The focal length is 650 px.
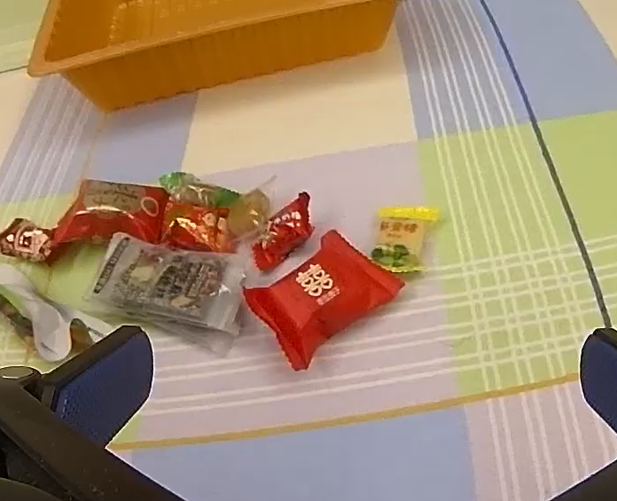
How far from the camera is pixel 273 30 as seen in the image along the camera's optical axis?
41.3cm

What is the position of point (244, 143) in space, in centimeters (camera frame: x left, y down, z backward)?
(4.1, -6.7, -41.2)

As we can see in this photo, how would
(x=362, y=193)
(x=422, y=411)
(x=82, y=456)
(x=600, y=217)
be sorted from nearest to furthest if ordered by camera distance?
(x=82, y=456) < (x=422, y=411) < (x=600, y=217) < (x=362, y=193)

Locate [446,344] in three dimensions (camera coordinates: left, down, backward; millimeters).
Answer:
(-62, 43, -295)

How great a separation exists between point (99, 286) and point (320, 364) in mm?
119

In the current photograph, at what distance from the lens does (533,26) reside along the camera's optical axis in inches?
17.53

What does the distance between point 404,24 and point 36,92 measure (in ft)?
0.97

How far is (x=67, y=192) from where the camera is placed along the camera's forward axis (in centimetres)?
41.0

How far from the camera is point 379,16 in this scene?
1.379 feet

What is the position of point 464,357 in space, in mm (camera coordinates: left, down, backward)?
(-68, 49, -289)

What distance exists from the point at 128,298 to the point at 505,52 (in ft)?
0.98

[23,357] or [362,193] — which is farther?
[362,193]

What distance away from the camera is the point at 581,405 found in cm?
26.1

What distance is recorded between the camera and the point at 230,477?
0.27 m

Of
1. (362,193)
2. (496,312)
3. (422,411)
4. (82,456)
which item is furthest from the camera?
(362,193)

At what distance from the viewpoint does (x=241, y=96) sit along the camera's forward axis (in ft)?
1.46

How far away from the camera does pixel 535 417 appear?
26.3 centimetres

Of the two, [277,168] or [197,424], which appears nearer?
[197,424]

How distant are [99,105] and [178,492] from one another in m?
0.29

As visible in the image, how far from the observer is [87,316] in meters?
0.34

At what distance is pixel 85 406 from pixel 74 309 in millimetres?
254

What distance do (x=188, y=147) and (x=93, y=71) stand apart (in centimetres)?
8.2
